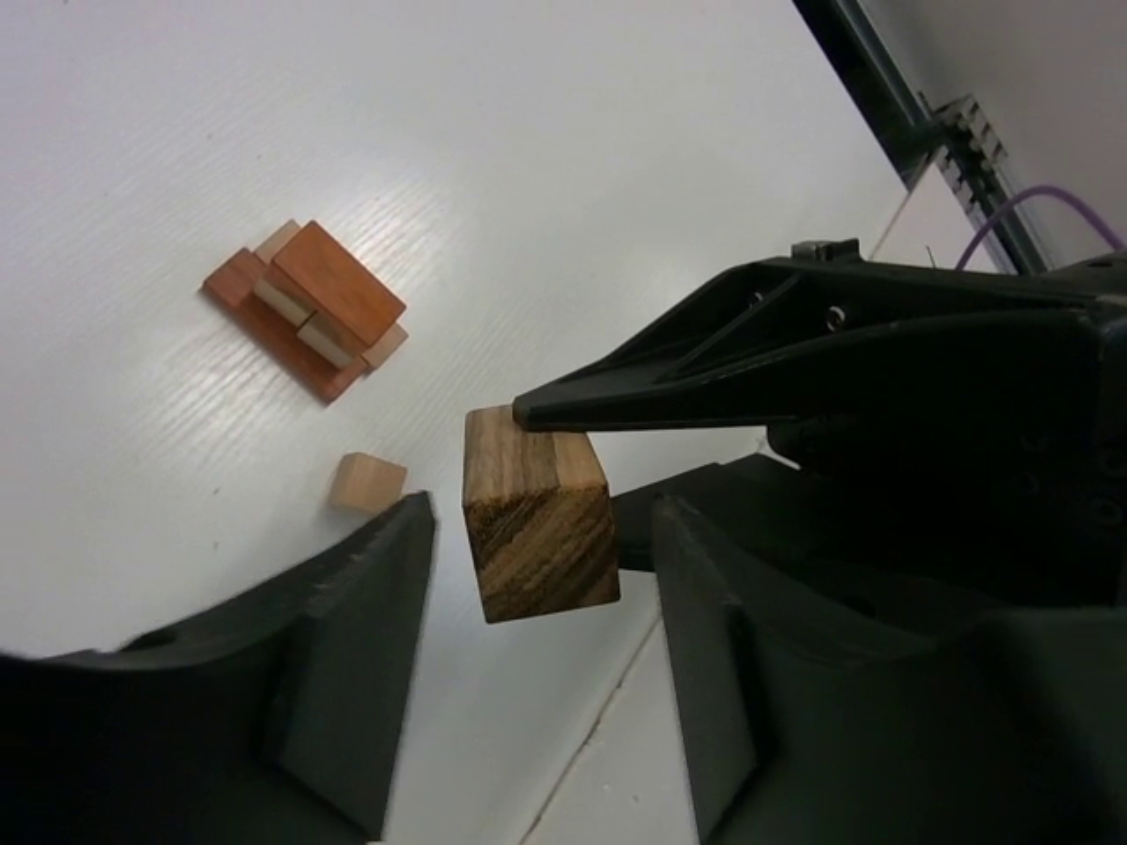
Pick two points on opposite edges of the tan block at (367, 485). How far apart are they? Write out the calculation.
Actual size ≈ 3.0 cm
Opposite edges: (362, 512), (374, 457)
Apparent size = √((374 - 362)² + (512 - 457)²) = 56 px
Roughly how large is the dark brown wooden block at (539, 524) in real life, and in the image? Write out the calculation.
Actual size ≈ 4.2 cm
Opposite edges: (524, 432), (554, 611)
Apparent size = √((554 - 524)² + (611 - 432)²) = 181 px
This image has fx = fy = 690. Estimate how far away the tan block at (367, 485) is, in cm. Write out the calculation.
Depth = focal length × actual size / apparent size = 690 × 3.0 / 56 = 37.0 cm
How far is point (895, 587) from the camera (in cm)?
15.0
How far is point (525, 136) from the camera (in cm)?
47.5
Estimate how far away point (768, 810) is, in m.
0.073
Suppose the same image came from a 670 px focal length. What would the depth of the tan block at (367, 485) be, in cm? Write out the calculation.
Depth = focal length × actual size / apparent size = 670 × 3.0 / 56 = 35.9 cm
